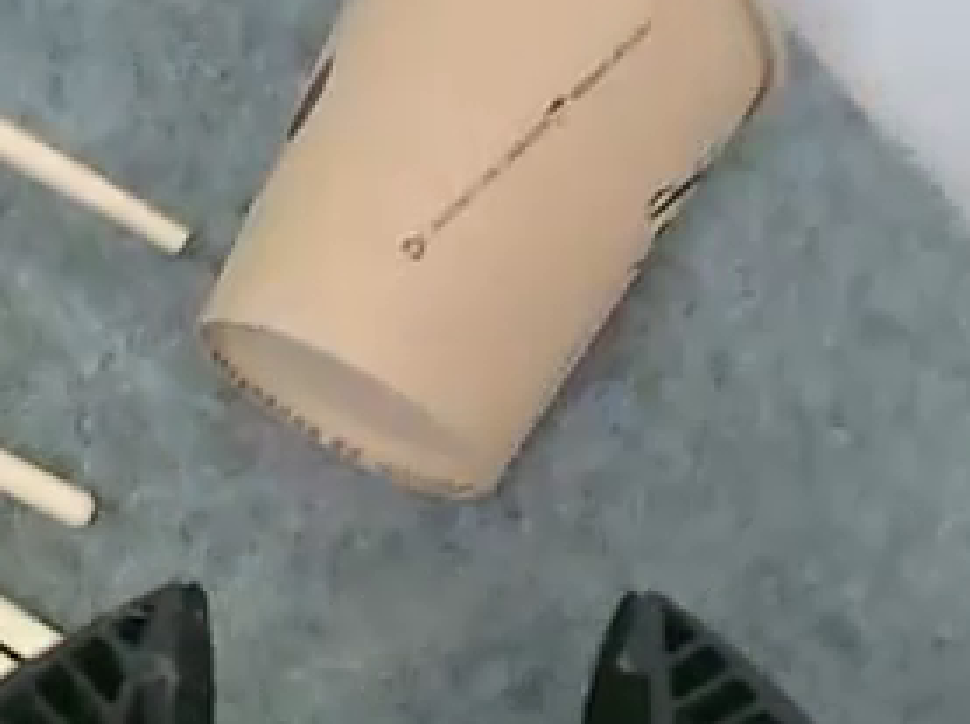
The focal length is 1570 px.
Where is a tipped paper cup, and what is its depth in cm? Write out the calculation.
Pixel: (495, 194)
Opposite edges: (324, 50), (638, 266)
Size in pixels = sqrt((638 - 324)^2 + (266 - 50)^2) = 381 px
Actual size: about 6.1 cm
Distance from the camera = focal length * actual size / size in pixels = 1570 * 6.1 / 381 = 25.1 cm
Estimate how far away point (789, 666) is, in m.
0.301
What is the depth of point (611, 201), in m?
0.242
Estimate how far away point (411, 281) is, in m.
0.229
